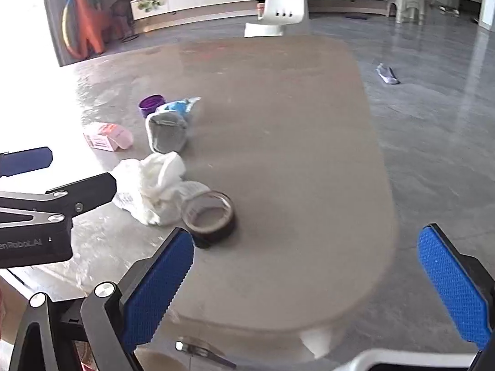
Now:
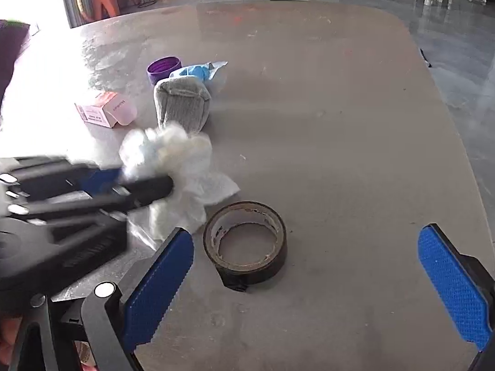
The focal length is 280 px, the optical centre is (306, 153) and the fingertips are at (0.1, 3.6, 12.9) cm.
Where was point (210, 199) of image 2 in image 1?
[189, 196]
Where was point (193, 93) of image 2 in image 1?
[174, 122]
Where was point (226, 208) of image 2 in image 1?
[196, 198]
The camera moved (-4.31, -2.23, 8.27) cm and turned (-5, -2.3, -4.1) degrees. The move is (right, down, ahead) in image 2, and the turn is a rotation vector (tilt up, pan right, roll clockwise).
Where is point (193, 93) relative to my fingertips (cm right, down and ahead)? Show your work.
Match in image 1: (174, 122)
Lens distortion: too large to triangulate
Depth by eye: about 22.7 cm
Right of the camera: about -9.9 cm
Down from the camera: about -5.3 cm
Offset = (right, down, depth) - fingertips = (-9.9, -5.3, 22.7) - (0.1, 3.6, 12.9) = (-10.0, -8.9, 9.8) cm
Is that point where the fingertips would close? no
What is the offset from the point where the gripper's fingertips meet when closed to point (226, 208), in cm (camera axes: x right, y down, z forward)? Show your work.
Match in image 1: (196, 198)
Lens distortion: small
With the camera's turn undone = (196, 198) rotated by (5, 2.3, 4.1) degrees = (208, 165)
Disparity in y = 165 - 208 = -43 px
Pixels from centre = 165 - 153 = 12 px
Depth = (focal length * move down - pixels from centre * move ahead) / disparity = (280 * (-2.23) - 12 * 8.27) / (-43) = (-624.4 - 99.24) / (-43) = -723.64 / (-43) = 16.8 cm
Right of the camera: about -5.1 cm
Down from the camera: about 3.5 cm
Offset = (right, down, depth) - fingertips = (-5.1, 3.5, 16.8) - (0.1, 3.6, 12.9) = (-5.2, -0.1, 3.9) cm
Is that point where the fingertips would close? no
